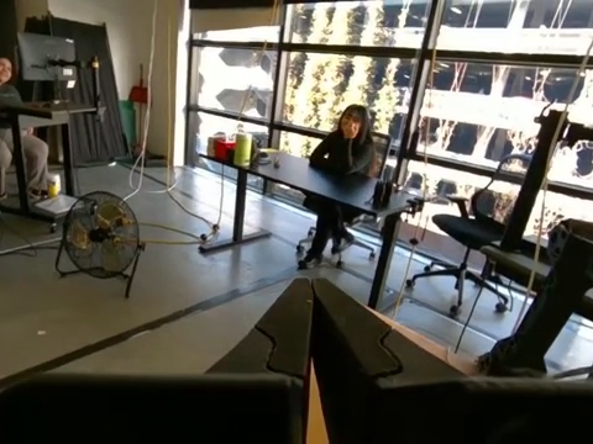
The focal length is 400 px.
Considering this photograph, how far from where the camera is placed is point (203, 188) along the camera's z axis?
15.943 ft

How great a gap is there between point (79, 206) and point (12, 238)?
841mm

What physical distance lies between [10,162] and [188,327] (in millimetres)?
2204

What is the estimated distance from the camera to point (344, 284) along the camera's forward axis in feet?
9.795

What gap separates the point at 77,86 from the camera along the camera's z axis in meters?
3.652

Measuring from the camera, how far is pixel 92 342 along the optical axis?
1.945 meters

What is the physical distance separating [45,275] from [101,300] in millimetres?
488

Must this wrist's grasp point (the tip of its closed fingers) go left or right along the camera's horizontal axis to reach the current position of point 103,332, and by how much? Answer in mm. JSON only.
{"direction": "left", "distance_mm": 1028}

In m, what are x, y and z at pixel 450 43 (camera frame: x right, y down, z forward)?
(1.250, -1.459, 3.347)

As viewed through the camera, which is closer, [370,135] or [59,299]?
[59,299]

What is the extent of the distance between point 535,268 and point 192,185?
435.3cm

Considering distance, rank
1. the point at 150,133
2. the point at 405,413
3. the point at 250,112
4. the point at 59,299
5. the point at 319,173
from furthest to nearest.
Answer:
the point at 150,133, the point at 250,112, the point at 319,173, the point at 59,299, the point at 405,413

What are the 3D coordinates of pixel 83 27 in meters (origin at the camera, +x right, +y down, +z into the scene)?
(-2.403, -2.192, 4.333)

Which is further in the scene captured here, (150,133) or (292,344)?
(150,133)

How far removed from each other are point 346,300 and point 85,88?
4.807 metres

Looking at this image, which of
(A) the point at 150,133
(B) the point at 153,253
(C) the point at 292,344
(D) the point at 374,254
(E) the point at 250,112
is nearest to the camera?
(C) the point at 292,344

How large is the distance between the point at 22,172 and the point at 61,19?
6.869 ft

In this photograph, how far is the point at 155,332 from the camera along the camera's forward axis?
2.138m

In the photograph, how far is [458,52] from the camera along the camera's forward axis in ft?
10.901

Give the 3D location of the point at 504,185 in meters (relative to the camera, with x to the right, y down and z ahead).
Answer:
(1.621, -0.284, 3.224)

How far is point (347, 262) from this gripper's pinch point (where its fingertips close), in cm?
327.0

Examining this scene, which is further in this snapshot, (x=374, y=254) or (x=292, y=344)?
(x=374, y=254)

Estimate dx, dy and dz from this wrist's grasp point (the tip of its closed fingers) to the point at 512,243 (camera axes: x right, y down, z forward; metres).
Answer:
(0.624, 0.044, 1.094)

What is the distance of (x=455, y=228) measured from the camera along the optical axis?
2907mm

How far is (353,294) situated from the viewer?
2.864m

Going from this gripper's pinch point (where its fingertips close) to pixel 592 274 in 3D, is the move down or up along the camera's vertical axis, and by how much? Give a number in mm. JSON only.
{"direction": "down", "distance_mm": 43}

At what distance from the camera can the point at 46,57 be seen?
10.087ft
